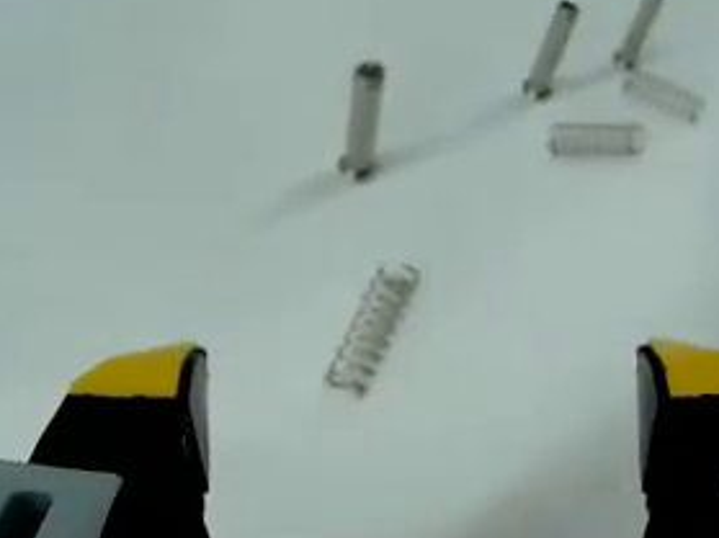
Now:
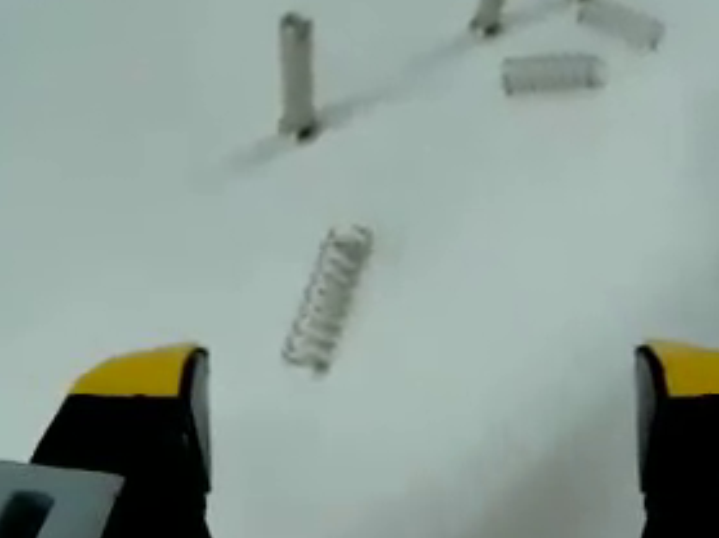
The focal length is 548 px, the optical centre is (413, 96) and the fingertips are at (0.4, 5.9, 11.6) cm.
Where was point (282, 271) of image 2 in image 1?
[331, 301]
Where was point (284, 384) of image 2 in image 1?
[325, 405]
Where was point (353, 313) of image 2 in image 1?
[395, 345]
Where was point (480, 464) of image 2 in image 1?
[502, 491]
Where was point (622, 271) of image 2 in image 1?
[645, 324]
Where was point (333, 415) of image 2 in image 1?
[371, 438]
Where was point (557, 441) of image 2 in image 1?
[575, 473]
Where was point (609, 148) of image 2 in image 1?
[643, 211]
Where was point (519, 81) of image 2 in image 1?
[565, 144]
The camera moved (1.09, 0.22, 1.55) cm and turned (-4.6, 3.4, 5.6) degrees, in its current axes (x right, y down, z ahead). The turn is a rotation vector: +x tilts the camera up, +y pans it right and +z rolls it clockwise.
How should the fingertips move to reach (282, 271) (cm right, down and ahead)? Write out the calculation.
In image 1: (331, 301)
Lens distortion: too large to triangulate
Depth ≈ 18.1 cm
Right of the camera ≈ -4.6 cm
Down from the camera ≈ 6.1 cm
Offset = (right, down, depth) - fingertips = (-4.6, 6.1, 18.1) - (0.4, 5.9, 11.6) = (-5.0, 0.2, 6.5) cm
Would closing now pinch that exact spot? no
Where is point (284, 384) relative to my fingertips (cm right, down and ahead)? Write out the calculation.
In image 1: (325, 405)
Lens distortion: too large to triangulate
Depth ≈ 15.3 cm
Right of the camera ≈ -4.1 cm
Down from the camera ≈ 9.1 cm
Offset = (right, down, depth) - fingertips = (-4.1, 9.1, 15.3) - (0.4, 5.9, 11.6) = (-4.5, 3.2, 3.7) cm
Would closing now pinch that exact spot? no
